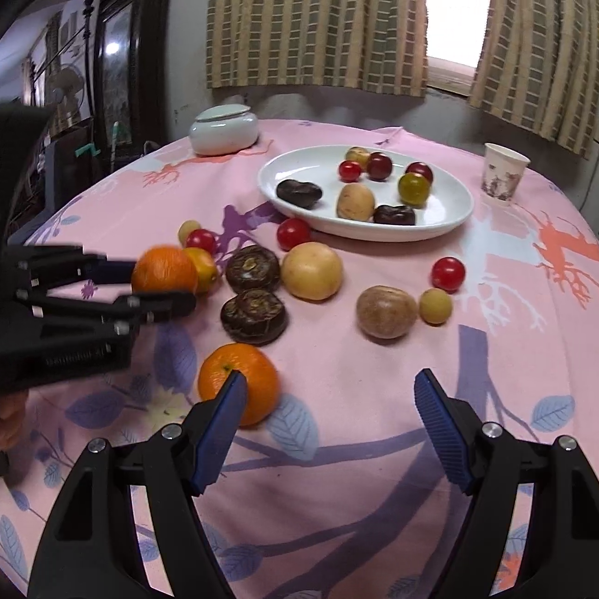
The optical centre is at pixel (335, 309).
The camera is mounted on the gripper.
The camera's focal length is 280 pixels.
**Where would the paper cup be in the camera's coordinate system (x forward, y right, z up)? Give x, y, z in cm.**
(30.8, 24.3, 18.9)

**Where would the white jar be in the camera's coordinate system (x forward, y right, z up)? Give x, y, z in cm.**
(41.2, -18.8, 30.8)

